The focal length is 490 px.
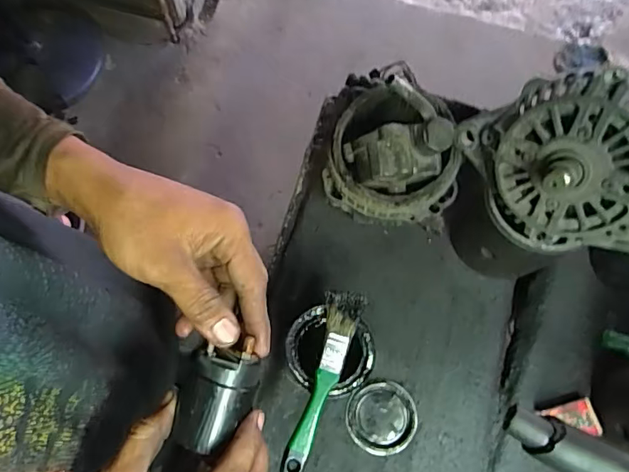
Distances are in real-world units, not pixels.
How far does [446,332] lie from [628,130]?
0.280m

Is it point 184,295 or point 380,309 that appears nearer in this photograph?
point 184,295

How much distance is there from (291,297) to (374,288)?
0.100 m

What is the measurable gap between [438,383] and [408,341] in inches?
2.19

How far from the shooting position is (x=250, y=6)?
1.727 m

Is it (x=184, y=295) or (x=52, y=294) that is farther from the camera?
(x=52, y=294)

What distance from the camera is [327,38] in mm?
1727

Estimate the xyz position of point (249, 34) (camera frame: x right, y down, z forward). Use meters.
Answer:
(-0.230, -0.694, 1.712)

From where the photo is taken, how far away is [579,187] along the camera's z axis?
397 millimetres

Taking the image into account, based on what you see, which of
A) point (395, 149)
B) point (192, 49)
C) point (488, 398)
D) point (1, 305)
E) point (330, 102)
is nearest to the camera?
point (1, 305)

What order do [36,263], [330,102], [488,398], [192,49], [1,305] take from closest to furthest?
[1,305] < [36,263] < [488,398] < [330,102] < [192,49]

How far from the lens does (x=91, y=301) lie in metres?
0.368

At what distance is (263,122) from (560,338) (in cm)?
137.1

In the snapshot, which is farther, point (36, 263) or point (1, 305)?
point (36, 263)

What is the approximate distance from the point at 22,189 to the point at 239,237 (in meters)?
0.146

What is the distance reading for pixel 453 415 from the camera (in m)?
0.539

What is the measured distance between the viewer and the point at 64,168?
0.289m

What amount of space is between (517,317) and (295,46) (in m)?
1.401

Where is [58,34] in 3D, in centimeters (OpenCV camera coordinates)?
(-86.6, -67.9, 161.1)

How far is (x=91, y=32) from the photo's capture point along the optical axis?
161.9 centimetres

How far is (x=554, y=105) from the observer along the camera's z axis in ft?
1.286

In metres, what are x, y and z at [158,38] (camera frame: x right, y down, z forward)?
(-0.553, -0.694, 1.714)

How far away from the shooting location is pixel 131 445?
0.979ft
